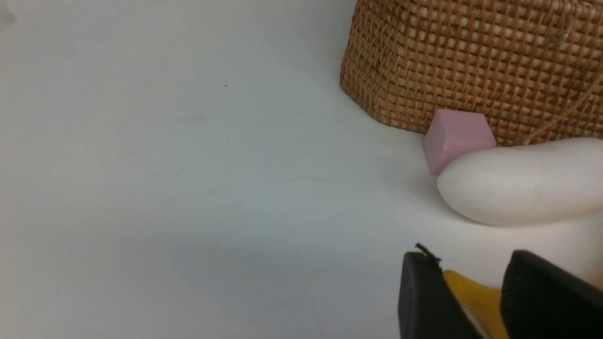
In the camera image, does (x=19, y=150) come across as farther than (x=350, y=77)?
No

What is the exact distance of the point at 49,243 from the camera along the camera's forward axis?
0.221 metres

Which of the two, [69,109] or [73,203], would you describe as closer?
[73,203]

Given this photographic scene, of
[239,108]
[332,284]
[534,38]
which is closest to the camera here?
[332,284]

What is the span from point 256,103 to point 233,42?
0.343 ft

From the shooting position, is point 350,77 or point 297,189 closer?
point 297,189

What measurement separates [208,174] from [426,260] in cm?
19.3

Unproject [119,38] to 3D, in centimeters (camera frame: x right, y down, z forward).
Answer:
(-16.6, -12.3, 38.6)

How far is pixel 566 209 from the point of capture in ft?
0.842

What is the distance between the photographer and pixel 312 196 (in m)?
0.276

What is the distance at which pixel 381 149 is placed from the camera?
323mm

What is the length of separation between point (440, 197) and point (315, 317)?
0.131 metres

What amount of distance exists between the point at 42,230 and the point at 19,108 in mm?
118

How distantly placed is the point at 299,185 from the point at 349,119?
0.304 ft

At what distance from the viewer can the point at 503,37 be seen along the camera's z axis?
0.917 feet

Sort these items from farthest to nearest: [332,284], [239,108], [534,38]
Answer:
[239,108]
[534,38]
[332,284]

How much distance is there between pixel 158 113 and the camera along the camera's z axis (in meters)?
0.315

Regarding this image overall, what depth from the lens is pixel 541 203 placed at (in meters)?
0.250

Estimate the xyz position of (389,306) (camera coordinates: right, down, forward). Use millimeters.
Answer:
(45, 69, 224)

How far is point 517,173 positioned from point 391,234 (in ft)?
0.265

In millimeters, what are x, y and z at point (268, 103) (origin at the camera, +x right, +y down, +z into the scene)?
(-29, -58, 345)

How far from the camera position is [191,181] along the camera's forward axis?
269 mm

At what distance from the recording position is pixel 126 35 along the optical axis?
39.2 centimetres
